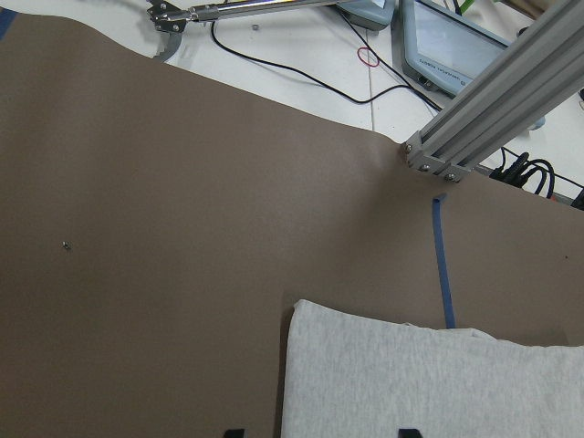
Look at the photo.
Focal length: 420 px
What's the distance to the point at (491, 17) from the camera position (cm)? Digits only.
95.4
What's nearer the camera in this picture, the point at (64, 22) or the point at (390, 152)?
point at (64, 22)
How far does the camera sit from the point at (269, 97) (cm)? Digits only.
55.5
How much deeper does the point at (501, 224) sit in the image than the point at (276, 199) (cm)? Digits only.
10.6
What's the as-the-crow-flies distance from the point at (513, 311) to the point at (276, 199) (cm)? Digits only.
25.3
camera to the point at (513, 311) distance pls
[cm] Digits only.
40.5
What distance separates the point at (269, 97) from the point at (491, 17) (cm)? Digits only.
69.1
